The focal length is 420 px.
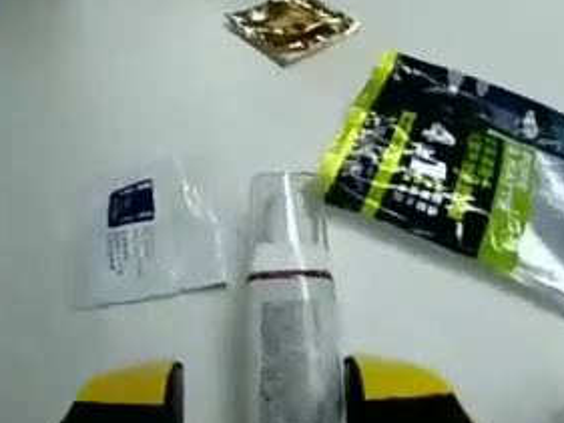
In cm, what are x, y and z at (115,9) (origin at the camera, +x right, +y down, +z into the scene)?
(-12.3, -14.9, 26.9)

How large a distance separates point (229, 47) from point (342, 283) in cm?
15.7

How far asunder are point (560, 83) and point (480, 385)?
20.0 centimetres

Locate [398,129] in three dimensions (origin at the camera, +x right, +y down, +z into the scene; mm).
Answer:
(56, -39, 194)

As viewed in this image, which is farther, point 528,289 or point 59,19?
point 59,19

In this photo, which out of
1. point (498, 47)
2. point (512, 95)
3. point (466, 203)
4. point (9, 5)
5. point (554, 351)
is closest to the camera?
point (554, 351)

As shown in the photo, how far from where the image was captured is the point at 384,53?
0.23m

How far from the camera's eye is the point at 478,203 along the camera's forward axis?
0.555 ft

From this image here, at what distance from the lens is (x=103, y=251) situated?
164mm

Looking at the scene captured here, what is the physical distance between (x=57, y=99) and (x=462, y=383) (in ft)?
0.82

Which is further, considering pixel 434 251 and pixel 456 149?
pixel 456 149

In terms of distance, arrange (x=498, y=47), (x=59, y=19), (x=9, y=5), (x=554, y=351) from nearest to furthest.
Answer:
(x=554, y=351), (x=498, y=47), (x=59, y=19), (x=9, y=5)

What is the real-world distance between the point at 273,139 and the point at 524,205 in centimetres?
12.1

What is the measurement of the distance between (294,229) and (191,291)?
48 millimetres

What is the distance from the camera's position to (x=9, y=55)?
9.73 inches

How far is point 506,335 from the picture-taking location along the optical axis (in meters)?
0.14

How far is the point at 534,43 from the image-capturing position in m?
0.24

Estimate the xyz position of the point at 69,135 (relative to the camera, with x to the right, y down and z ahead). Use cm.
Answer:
(-11.2, -3.9, 20.0)

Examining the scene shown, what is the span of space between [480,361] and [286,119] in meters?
0.14

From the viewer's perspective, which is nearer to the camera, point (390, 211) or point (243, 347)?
point (243, 347)

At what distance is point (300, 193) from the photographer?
0.507ft

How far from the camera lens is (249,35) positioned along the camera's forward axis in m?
0.24

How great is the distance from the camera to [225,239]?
0.17 metres
